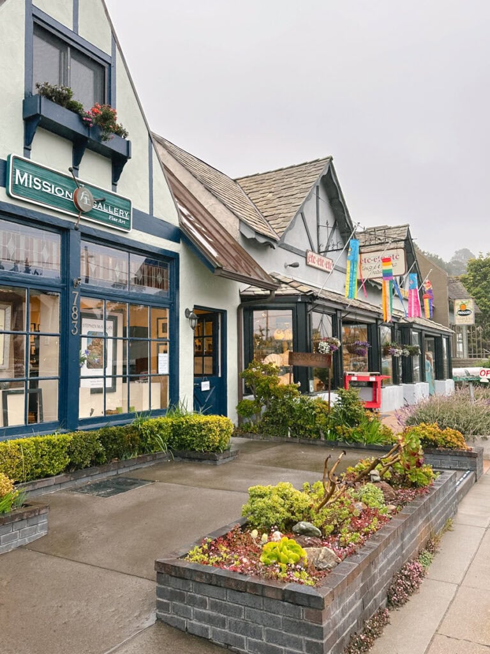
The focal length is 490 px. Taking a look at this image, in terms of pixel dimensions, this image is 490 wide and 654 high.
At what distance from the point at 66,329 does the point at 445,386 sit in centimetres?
1967

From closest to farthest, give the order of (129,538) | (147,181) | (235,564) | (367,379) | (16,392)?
(235,564) < (129,538) < (16,392) < (147,181) < (367,379)

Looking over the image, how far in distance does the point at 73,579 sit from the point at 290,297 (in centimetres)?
863

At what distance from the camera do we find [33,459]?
20.0 ft

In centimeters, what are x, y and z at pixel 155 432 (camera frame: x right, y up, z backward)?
(-148, -175, -817)

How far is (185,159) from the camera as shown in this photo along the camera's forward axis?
14828 millimetres

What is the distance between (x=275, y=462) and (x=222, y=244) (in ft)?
15.9

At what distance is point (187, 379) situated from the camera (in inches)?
378

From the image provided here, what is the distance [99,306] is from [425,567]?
19.3 feet

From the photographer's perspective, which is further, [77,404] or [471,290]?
[471,290]

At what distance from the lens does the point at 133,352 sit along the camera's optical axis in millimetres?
8625

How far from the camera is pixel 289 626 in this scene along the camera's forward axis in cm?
279

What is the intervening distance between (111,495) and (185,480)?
1154mm

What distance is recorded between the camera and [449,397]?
1004 centimetres

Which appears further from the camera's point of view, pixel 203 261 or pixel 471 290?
pixel 471 290

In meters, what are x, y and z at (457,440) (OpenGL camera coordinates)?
(3.24, -1.72, -7.51)

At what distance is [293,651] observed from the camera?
2.77 meters

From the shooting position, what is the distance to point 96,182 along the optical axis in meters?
7.82

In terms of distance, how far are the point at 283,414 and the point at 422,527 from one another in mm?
6011

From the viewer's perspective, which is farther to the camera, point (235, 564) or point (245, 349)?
point (245, 349)

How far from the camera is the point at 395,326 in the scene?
1875 cm

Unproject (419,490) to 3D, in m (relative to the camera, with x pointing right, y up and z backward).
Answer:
(1.79, -1.68, -5.06)

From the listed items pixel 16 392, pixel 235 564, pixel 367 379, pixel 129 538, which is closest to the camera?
pixel 235 564
